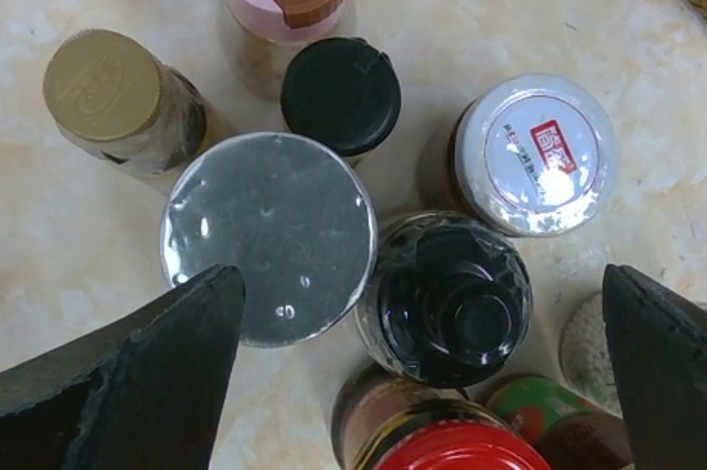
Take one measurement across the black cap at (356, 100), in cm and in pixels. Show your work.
Real span ≈ 4.1 cm
Opposite edges: (288, 64), (395, 122)
Span in the image = sqrt((395 - 288)^2 + (122 - 64)^2) = 122 px
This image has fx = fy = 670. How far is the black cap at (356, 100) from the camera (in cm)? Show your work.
Depth = focal length * real span / span in the image = 670 * 4.1 / 122 = 22.5 cm
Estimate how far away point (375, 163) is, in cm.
33.0
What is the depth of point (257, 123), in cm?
32.1
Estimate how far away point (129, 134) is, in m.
0.166
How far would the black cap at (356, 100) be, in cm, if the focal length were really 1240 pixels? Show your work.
Depth = focal length * real span / span in the image = 1240 * 4.1 / 122 = 41.7 cm
